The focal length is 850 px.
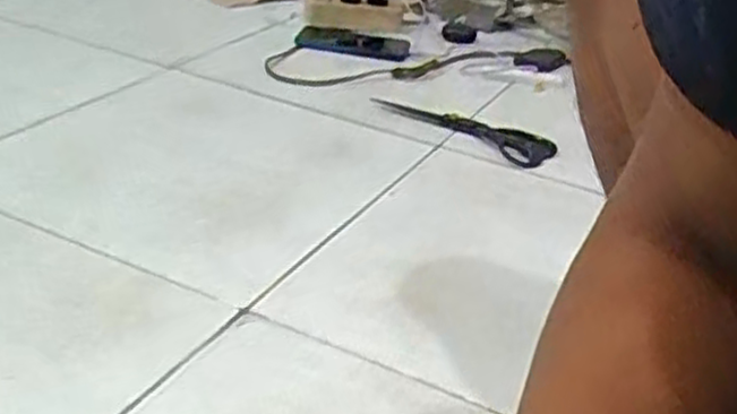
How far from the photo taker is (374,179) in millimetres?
954

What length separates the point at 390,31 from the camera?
1.337 metres

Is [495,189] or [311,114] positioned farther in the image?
[311,114]

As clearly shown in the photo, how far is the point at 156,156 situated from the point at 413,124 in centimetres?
31.5

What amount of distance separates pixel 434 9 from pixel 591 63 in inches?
39.30

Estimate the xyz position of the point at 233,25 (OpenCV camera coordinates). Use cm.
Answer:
(-20.3, -27.3, 128.7)

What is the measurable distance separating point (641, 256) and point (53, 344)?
489mm

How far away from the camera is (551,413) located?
1.049 feet

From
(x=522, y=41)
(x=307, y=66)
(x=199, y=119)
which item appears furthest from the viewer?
(x=522, y=41)

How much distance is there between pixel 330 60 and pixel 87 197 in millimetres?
471

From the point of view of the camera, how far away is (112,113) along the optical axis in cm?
101.9

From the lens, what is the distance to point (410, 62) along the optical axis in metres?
1.242

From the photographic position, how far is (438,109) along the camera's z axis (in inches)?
43.09

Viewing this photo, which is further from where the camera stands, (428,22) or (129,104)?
(428,22)

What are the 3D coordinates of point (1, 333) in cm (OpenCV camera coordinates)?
(-27.7, 9.5, 65.1)

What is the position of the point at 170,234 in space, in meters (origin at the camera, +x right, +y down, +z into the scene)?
(-0.192, 0.027, 0.832)

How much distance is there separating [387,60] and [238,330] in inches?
26.39

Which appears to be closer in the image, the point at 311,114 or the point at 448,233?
the point at 448,233

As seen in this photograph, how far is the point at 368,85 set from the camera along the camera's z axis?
45.59 inches

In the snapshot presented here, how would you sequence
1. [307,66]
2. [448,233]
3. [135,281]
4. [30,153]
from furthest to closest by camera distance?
[307,66], [30,153], [448,233], [135,281]

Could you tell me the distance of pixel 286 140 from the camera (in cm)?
98.6

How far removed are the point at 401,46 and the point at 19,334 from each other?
79.2 centimetres

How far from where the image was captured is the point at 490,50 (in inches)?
52.32
